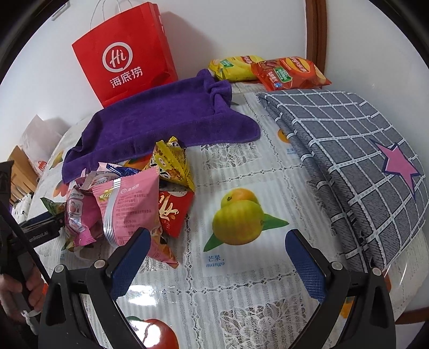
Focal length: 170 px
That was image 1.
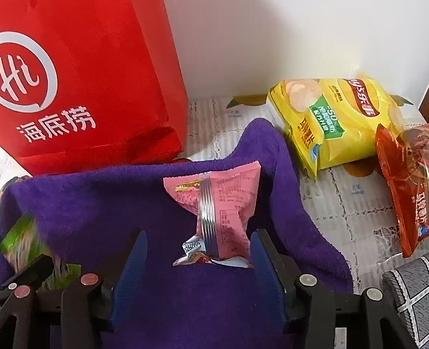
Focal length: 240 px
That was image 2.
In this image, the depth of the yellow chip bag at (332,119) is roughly 20.2 cm.
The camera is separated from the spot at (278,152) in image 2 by 19.8 cm.
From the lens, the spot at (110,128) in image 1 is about 32.4 cm away.
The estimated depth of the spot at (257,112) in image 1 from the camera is 27.1 cm.
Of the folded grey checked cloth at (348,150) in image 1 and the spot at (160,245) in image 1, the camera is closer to the spot at (160,245) in image 1.
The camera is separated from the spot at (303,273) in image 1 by 7.7 cm.
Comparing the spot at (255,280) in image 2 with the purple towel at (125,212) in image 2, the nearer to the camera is the spot at (255,280) in image 2.
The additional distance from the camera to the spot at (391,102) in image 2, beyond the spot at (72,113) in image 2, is 5.4 cm.
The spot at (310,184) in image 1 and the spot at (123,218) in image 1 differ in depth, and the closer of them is the spot at (123,218) in image 1.
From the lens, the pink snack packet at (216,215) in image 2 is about 15.4 cm away.
